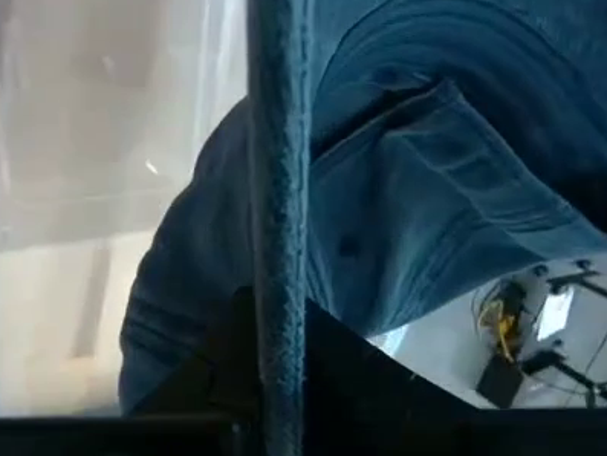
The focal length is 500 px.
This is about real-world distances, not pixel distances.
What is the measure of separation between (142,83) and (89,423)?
25.7 cm

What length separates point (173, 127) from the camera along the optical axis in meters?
0.28

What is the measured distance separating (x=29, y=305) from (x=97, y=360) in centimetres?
6.7

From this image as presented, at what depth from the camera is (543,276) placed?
2.96 m

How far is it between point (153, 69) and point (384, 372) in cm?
23.8

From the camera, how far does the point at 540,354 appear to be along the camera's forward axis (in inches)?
125.69

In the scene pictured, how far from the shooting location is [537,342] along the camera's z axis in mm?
3057

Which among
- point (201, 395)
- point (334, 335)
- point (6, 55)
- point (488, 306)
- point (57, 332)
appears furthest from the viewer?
point (488, 306)

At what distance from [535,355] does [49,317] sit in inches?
130.93

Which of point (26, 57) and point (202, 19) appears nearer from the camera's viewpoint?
point (26, 57)

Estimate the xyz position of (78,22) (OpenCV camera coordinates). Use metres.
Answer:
(-0.109, -0.100, 0.228)

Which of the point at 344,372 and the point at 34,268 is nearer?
the point at 344,372

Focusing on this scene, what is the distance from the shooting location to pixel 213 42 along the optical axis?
0.917 ft

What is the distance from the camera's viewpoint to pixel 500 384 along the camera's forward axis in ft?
10.31

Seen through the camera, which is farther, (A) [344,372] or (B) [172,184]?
(B) [172,184]

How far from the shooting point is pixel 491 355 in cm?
316.5

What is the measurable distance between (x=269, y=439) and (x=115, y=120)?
0.23 metres

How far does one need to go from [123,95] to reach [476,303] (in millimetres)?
2737

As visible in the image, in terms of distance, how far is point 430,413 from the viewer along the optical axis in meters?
0.06

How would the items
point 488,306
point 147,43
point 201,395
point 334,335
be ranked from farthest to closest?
point 488,306
point 147,43
point 334,335
point 201,395

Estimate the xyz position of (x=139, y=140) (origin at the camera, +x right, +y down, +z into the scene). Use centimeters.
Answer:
(-9.3, -5.0, 27.4)

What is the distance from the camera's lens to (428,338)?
2605 millimetres

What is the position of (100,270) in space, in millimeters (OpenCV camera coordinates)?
(-125, 26, 292)
